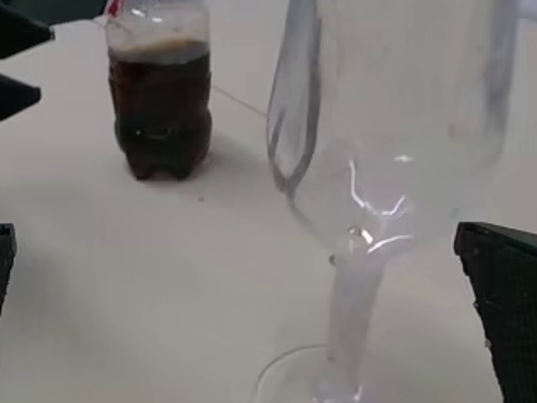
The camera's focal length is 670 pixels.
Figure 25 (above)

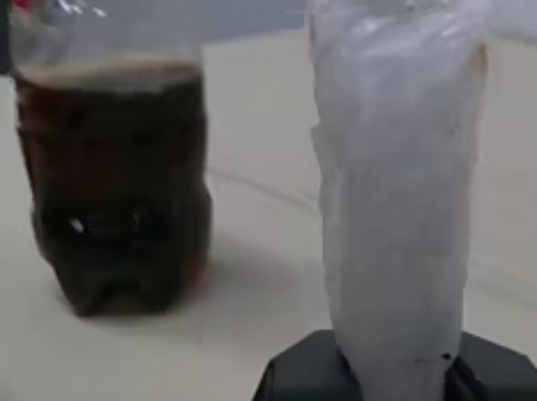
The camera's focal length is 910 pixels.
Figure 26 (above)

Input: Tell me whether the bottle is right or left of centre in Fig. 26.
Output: left
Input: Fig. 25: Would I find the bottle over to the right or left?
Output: left
